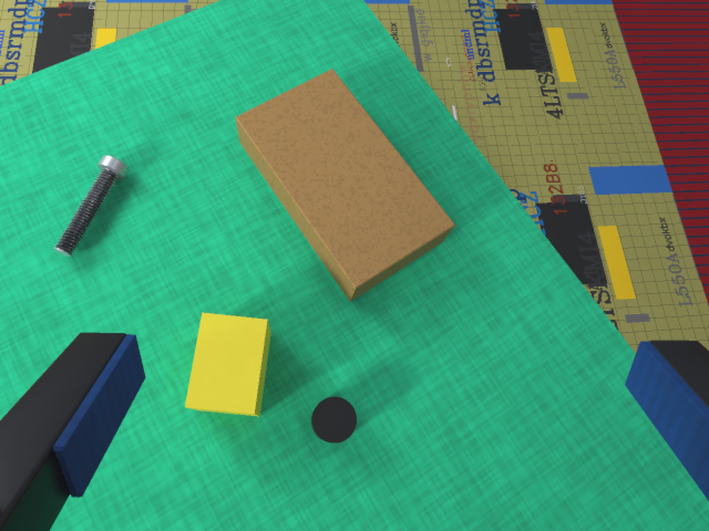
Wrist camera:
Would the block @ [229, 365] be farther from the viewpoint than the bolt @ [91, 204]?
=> nope
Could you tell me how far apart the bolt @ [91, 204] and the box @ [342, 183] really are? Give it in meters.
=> 0.168 m
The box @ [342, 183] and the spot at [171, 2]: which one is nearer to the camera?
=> the box @ [342, 183]
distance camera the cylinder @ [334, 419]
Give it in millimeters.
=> 288 mm
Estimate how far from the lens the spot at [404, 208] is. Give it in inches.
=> 12.9 in
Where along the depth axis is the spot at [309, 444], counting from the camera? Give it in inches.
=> 12.0 in
